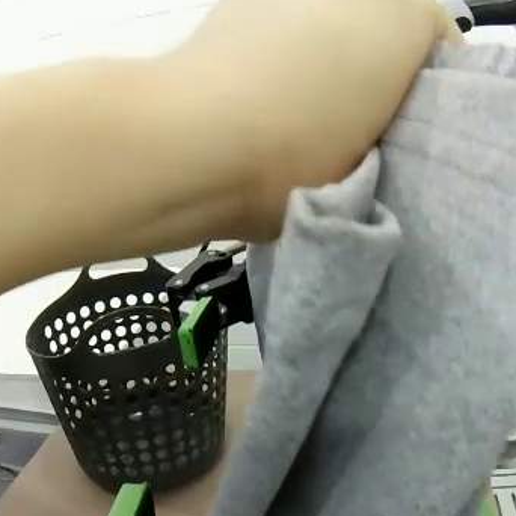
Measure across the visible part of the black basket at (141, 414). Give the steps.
Physical span ~ 28.1 cm
Edge pixels: (99, 280), (188, 480)
Span in the image = sqrt((188 - 99)**2 + (480 - 280)**2) = 219 px
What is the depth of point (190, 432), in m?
0.601
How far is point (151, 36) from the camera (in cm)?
156.7
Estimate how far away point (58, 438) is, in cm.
72.4
